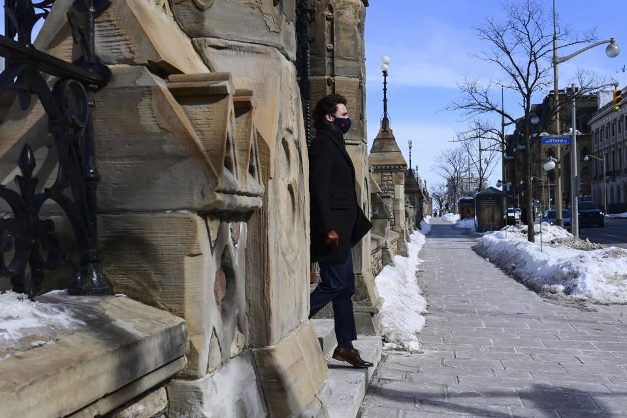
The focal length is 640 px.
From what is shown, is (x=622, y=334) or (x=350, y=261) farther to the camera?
(x=622, y=334)

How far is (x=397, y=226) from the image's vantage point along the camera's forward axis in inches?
710

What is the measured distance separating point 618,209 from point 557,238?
59.7 m

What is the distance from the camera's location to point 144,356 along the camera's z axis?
6.63 feet

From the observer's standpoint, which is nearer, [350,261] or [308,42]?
[350,261]

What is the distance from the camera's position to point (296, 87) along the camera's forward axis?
3.32m

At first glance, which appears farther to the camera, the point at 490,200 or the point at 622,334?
the point at 490,200

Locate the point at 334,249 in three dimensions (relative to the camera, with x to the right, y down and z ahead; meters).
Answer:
(0.14, 0.27, 4.32)

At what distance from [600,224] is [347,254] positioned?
37102mm

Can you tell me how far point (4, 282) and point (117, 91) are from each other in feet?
2.84

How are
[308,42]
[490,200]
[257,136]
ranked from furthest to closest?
[490,200], [308,42], [257,136]

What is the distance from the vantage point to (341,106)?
468cm

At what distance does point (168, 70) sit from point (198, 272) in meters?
0.78

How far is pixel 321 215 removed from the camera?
4.18 meters

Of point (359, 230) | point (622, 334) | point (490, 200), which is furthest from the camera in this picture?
point (490, 200)

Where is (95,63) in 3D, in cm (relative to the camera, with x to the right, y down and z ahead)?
(-80, -53, 233)

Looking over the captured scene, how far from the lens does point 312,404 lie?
9.98 ft

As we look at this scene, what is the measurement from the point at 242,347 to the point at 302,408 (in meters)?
0.42

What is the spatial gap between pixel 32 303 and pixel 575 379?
4.59 metres

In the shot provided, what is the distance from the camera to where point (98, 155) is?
93.2 inches

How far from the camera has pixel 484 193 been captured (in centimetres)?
3169

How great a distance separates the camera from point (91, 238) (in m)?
2.31

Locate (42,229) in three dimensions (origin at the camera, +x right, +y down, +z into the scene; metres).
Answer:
(-0.93, 0.07, 2.20)
